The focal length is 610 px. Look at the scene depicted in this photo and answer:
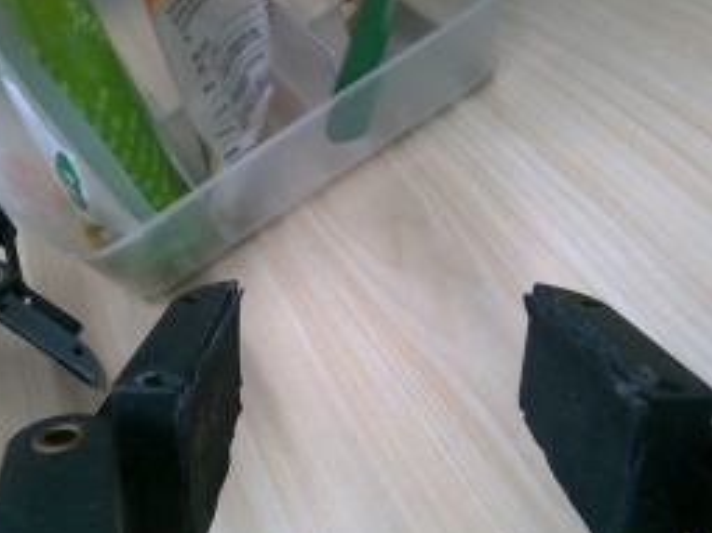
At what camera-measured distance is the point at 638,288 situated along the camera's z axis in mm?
228

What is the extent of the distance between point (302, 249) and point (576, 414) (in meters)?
0.208

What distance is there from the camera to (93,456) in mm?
62

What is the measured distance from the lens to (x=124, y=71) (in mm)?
273

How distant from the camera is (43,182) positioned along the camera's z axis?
0.962 feet

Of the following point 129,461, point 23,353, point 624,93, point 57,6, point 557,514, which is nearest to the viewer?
point 129,461

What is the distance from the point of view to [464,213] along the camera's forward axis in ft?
0.883

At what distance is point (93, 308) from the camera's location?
0.994 ft

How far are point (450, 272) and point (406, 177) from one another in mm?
59

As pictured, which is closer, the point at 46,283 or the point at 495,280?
the point at 495,280

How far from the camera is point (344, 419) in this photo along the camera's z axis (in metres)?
0.234

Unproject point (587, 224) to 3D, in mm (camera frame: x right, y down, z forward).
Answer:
(92, -17, 248)

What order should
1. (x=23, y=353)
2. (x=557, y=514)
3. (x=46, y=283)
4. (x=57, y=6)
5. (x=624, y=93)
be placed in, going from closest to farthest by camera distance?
(x=557, y=514) < (x=57, y=6) < (x=624, y=93) < (x=23, y=353) < (x=46, y=283)

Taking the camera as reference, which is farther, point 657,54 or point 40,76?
point 657,54

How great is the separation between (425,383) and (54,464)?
0.600 ft

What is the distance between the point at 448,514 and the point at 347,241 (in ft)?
0.415

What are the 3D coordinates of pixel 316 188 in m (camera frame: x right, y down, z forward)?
(-0.019, -0.038, 0.294)

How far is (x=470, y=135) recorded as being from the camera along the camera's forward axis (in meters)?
0.292

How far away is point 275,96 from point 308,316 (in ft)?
0.443

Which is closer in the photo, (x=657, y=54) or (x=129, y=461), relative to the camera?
(x=129, y=461)

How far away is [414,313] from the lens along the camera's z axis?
0.249 meters

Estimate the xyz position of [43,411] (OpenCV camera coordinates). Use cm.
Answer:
(-14.9, 6.9, 27.7)
